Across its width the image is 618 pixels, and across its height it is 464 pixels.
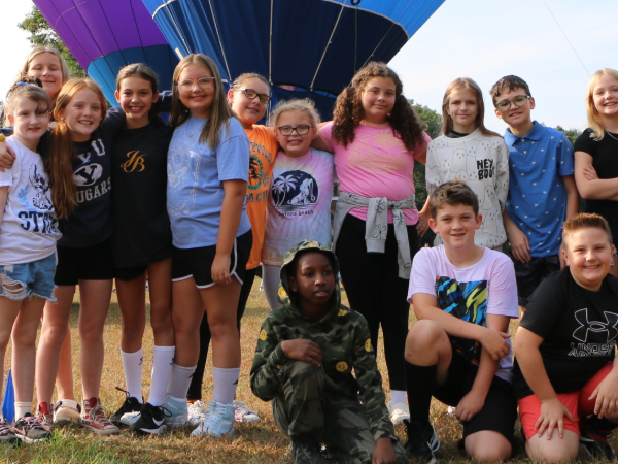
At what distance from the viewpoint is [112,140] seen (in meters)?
3.85

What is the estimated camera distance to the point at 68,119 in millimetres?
3717

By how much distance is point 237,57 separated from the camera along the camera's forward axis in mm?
13968

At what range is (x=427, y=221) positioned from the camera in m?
4.16

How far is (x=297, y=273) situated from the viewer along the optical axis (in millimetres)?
3315

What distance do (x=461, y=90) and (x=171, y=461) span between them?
2094mm

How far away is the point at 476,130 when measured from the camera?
410 centimetres

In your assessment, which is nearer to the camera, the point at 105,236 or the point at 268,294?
the point at 105,236

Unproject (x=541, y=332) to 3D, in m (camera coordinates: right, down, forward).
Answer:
(0.87, 0.38, 3.25)

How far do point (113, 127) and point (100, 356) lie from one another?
104 cm

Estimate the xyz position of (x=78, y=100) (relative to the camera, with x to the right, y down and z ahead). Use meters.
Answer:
(-0.95, -0.54, 3.68)

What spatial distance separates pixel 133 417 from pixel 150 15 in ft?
40.5

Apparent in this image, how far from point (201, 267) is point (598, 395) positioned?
1.71 metres

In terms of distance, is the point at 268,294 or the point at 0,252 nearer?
the point at 0,252

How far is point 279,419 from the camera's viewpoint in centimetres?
335

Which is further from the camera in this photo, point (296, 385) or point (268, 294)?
point (268, 294)

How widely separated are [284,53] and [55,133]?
10.4 meters

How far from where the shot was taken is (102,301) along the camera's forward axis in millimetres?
3912

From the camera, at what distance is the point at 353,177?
410cm

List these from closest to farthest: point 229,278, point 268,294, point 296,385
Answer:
1. point 296,385
2. point 229,278
3. point 268,294

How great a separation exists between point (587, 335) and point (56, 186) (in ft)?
7.30

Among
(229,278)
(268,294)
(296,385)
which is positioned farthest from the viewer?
(268,294)

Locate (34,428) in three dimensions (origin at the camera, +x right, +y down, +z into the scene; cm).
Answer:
(-109, 78, 355)
